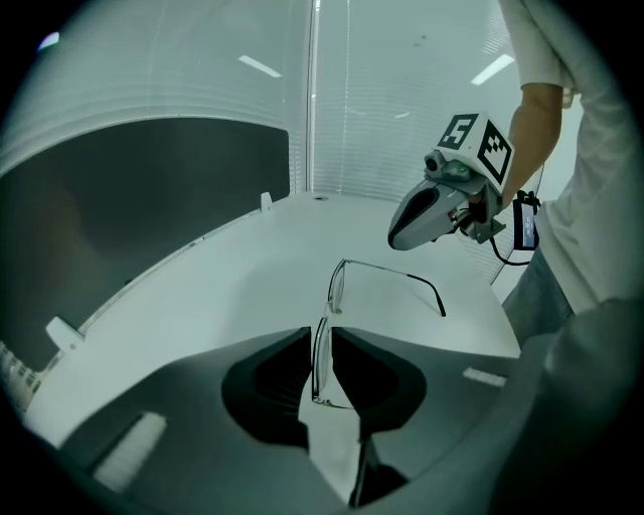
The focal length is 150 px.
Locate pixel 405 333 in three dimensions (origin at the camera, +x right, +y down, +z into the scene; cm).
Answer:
(9.2, 8.7, 14.6)

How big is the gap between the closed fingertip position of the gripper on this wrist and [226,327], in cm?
12.3

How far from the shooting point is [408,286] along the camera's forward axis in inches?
8.13

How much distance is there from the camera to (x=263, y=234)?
320 millimetres

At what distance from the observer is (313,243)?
29.6 centimetres

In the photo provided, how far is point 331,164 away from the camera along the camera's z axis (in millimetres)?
666

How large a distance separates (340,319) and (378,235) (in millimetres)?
238

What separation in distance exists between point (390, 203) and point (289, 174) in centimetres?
44.2

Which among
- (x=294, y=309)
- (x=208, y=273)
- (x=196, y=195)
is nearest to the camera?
(x=294, y=309)

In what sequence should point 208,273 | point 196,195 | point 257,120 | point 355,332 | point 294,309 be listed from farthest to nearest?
point 257,120 → point 196,195 → point 208,273 → point 294,309 → point 355,332

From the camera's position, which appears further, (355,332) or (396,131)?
(396,131)

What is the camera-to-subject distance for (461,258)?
0.891 feet

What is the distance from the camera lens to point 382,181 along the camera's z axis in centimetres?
62.7

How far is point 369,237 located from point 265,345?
306mm

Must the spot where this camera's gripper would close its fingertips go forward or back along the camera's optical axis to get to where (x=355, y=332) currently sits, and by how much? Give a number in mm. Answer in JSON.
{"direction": "back", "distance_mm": 22}

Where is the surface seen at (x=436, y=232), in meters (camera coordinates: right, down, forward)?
(0.130, -0.026, 0.149)

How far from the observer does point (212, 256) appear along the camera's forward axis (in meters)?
0.243

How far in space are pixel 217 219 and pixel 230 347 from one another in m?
0.337

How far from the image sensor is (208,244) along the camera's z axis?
0.272 meters

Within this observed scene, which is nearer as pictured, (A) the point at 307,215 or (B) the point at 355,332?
(B) the point at 355,332

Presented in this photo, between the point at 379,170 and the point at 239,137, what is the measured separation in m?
0.568

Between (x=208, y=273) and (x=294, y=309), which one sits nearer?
(x=294, y=309)

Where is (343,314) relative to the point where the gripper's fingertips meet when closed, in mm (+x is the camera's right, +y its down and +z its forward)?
(17, 16, 60)

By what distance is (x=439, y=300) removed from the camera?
7.15 inches

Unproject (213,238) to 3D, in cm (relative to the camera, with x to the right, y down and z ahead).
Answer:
(-23.9, -3.7, 29.3)

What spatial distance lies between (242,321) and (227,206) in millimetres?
289

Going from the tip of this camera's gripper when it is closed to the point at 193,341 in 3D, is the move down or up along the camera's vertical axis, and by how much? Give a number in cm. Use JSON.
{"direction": "down", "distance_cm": 4.1}
